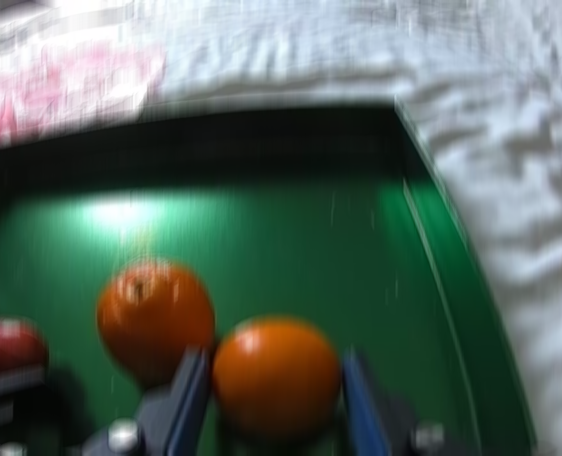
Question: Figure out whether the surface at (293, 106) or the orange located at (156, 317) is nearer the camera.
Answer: the orange located at (156, 317)

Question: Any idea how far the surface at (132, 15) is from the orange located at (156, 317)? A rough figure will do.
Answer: ~692 millimetres

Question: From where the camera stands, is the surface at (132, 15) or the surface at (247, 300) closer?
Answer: the surface at (247, 300)

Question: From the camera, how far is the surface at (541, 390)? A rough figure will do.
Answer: ~125 millimetres

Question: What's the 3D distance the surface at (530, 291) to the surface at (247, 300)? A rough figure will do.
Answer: ~136 millimetres

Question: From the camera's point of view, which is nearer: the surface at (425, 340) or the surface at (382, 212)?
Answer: the surface at (425, 340)

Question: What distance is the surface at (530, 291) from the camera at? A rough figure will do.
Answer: ~161 millimetres

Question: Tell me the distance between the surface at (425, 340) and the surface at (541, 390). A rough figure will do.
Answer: ~57 millimetres

